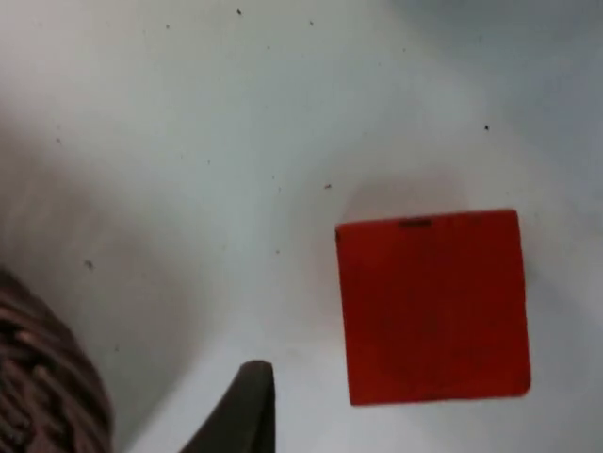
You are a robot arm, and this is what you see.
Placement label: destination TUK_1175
Camera distance of the red cube @ (432, 306)? Answer in a sentence.
Measured from the camera, the red cube @ (432, 306) is 158 mm away.
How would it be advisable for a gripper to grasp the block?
By two opposite sides.
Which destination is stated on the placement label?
TUK_1175
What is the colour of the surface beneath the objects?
The surface is off-white.
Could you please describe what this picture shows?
A red cube rests on a pale, speckled surface, with a brown woven object at the left edge and a dark gripper part at the bottom.
Depth estimate for the point at (313, 158), please. Answer in a sentence.
The z-distance from the camera to the point at (313, 158) is 206 mm.
Taking 70 mm as the threshold, is the point at (367, 244) beyond it from the camera?
yes
What's the camera's distance to the point at (27, 323)? Answer in a sentence.
The camera is separated from the point at (27, 323) by 146 mm.
